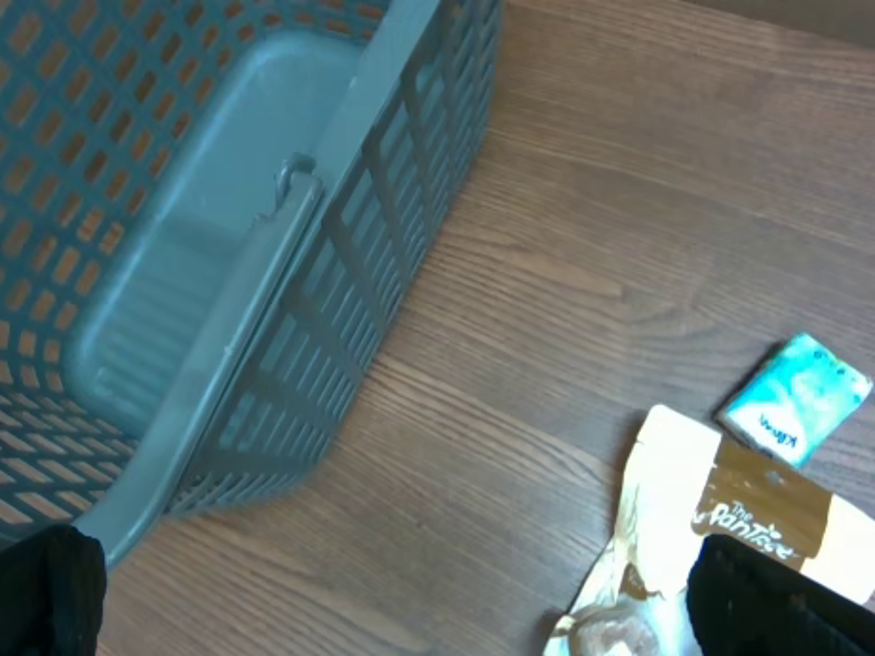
Looking down the gripper's axis, the fingertips are behind the green packet located at [803, 392] by 25.6 cm.
Laterally, the green packet located at [803, 392] lies away from the gripper tips by 25.5 cm right.
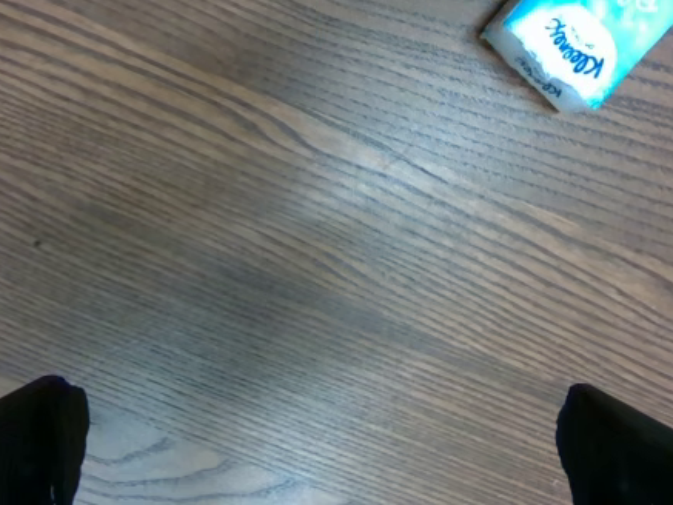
Looking down the gripper's axis, the fingertips are behind the tissue pack located at [590, 14] by 13.3 cm.
Laterally, the tissue pack located at [590, 14] lies away from the gripper tips by 10.3 cm right.
